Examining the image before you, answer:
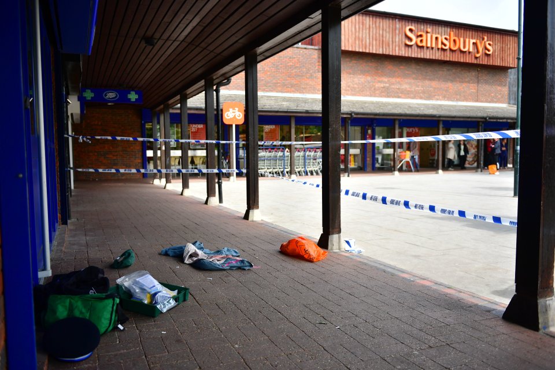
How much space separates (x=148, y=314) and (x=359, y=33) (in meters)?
22.6

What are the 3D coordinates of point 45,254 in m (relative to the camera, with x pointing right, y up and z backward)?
(-1.60, -0.48, -3.03)

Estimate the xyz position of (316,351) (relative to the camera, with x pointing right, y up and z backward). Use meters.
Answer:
(0.21, -0.91, -2.40)

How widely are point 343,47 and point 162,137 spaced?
11516mm

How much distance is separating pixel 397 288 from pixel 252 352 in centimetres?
163

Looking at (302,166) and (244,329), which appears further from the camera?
(302,166)

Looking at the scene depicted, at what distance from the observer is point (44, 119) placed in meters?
4.70

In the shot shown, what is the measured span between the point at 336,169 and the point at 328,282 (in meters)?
1.62

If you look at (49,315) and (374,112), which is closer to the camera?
(49,315)

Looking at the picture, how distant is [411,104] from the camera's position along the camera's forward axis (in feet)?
78.9

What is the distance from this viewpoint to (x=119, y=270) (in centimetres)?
401

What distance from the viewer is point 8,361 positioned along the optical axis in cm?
182

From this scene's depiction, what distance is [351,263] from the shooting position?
440 cm

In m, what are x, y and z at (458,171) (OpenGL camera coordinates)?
(9.64, 0.72, -23.41)

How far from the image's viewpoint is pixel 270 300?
325 cm

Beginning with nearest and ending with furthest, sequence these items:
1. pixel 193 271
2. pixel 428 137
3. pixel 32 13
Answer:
pixel 32 13 < pixel 193 271 < pixel 428 137

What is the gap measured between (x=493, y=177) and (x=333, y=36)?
15483 mm

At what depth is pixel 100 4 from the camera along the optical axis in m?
5.49

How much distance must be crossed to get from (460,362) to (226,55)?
647 centimetres

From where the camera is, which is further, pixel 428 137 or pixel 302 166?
pixel 302 166

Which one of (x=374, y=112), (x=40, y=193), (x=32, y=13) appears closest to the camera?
(x=32, y=13)

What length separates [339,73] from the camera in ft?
15.8

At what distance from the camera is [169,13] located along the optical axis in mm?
5840
